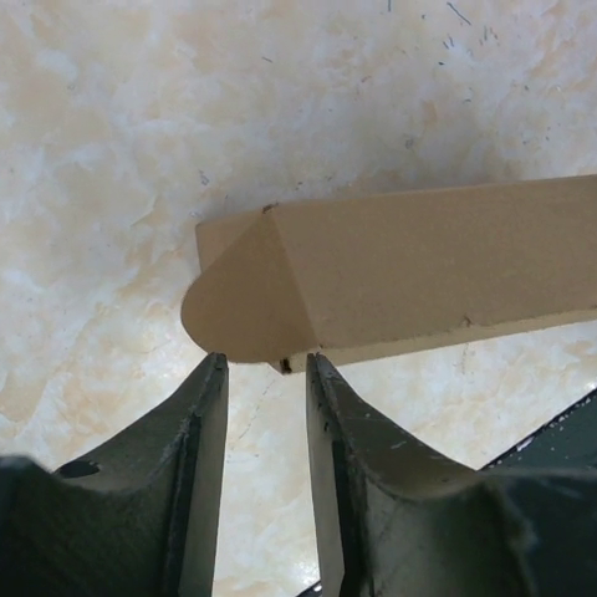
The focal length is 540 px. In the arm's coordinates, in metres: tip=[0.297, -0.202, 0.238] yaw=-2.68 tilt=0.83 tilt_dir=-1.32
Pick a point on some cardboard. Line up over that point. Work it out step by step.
Cardboard: at (365, 279)
Going straight down, the gripper lands at: (258, 362)
Gap right in the picture ≈ 0.031 m
Gap up in the picture ≈ 0.025 m
Picture right, in the arm's axes = (cos(yaw), sin(yaw)) = (cos(-2.68), sin(-2.68)) = (-0.895, -0.445)
Picture up, in the arm's axes = (-sin(yaw), cos(yaw)) = (0.445, -0.895)
Move = gap right * picture right + gap up * picture up = 0.031 * (-0.895, -0.445) + 0.025 * (0.445, -0.895) = (-0.017, -0.036) m
Goal = tip + move = (0.297, -0.202) + (-0.017, -0.036) = (0.280, -0.238) m
Length of the move = sqrt((-0.017)^2 + (-0.036)^2) = 0.040 m
Lined up to begin with (within 0.02 m)? 0.040 >= 0.02, so no
